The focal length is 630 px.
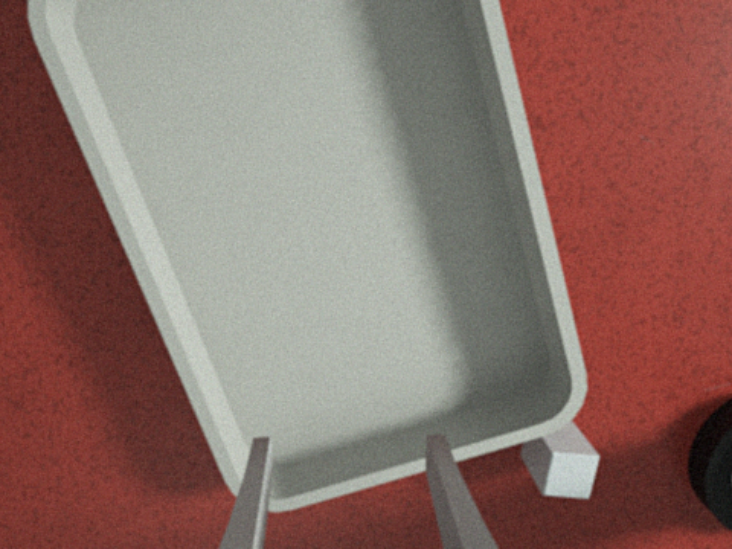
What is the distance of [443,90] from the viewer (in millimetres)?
304

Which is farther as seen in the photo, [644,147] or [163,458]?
[163,458]

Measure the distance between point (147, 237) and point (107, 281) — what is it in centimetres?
4.5

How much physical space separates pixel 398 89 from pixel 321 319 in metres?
0.12

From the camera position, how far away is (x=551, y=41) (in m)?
0.30

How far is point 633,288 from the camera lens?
343 mm

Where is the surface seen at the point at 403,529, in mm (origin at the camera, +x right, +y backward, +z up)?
(22, -375, -150)

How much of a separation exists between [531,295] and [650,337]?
2.84 inches

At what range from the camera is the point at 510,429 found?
0.33 metres

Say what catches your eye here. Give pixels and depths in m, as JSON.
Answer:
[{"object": "block", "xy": [561, 462], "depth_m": 0.325}, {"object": "tray", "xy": [327, 224], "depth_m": 0.317}]

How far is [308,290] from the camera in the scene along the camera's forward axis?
32.6 cm

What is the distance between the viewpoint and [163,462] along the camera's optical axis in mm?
351

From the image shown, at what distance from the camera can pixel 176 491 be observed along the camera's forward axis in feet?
1.17

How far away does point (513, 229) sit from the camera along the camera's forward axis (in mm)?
326

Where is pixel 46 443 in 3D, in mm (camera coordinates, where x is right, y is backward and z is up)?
(-179, -342, -94)

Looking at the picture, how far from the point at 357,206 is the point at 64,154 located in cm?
14.6

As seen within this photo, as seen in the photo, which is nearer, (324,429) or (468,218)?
(468,218)
